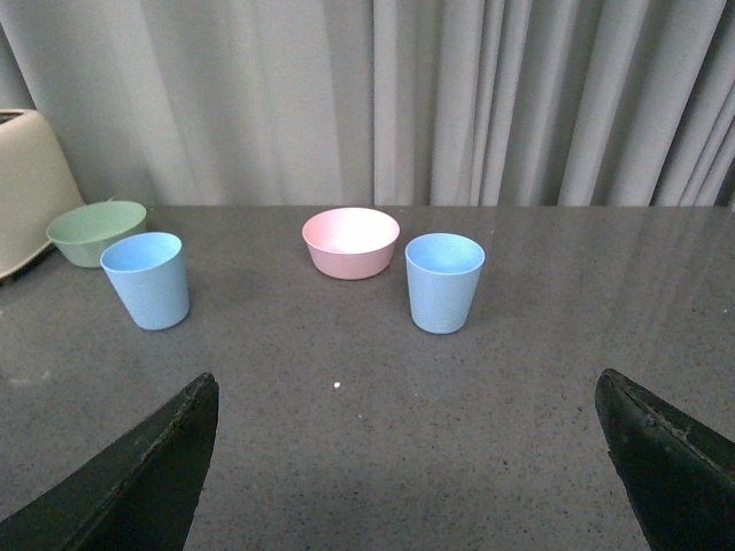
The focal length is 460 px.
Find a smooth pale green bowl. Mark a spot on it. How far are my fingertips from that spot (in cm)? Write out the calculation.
Where the fingertips would meet: pixel (403, 383), depth ≈ 10.0 cm
Smooth pale green bowl: pixel (100, 226), depth ≈ 63.7 cm
Forward = object depth − fingertip depth = 63.7 − 10.0 = 53.7 cm
Right of the fingertips ≈ -38.3 cm
Down from the fingertips ≈ -9.9 cm
Straight-line distance = √(forward² + right² + down²) = √(53.7² + (-38.3)² + (-9.9)²) = 66.7 cm
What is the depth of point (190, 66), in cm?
62.6
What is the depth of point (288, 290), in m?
0.534
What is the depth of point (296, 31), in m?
0.592
